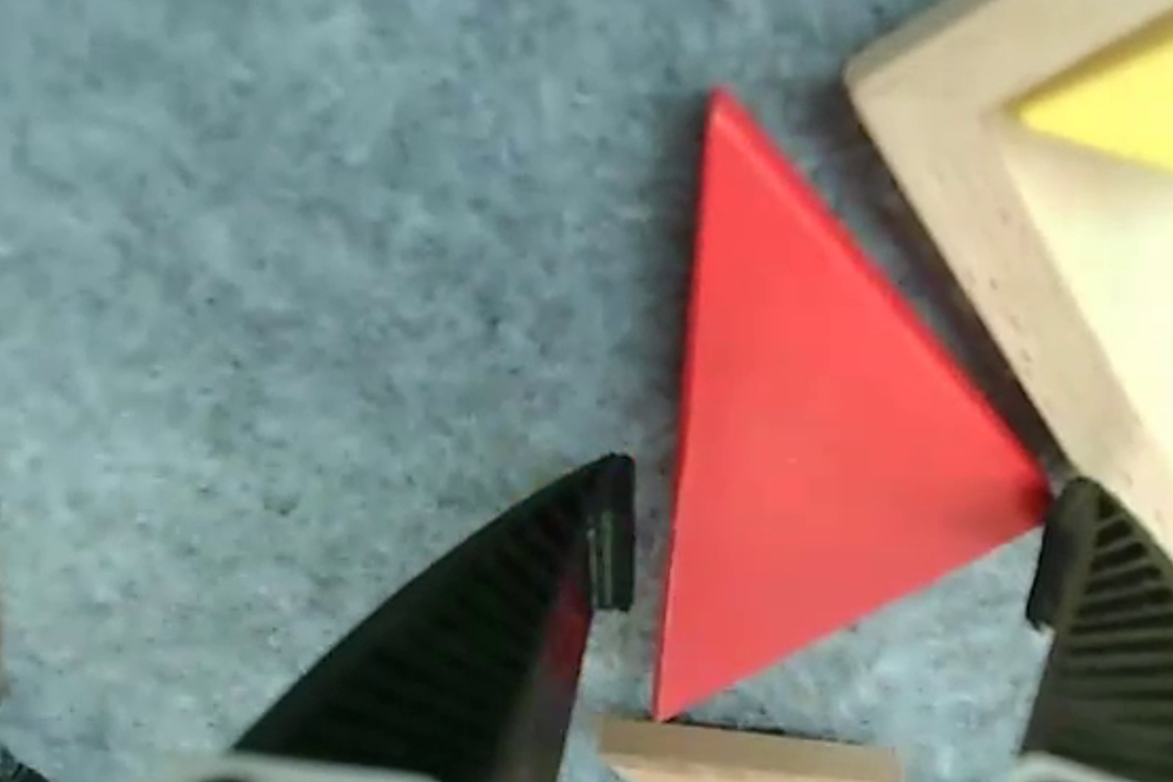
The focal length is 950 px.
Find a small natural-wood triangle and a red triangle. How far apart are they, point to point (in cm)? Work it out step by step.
Small natural-wood triangle: pixel (696, 770), depth ~ 14.7 cm
Red triangle: pixel (850, 470), depth ~ 11.0 cm
Gap across the image ~ 5.5 cm
Depth gap = 14.7 - 11.0 = 3.7 cm
Distance = sqrt(gap across the image**2 + depth gap**2) = sqrt(5.5**2 + 3.7**2) = 6.6 cm
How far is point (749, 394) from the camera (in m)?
0.105
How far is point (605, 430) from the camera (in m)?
0.123
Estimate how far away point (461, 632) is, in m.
0.091
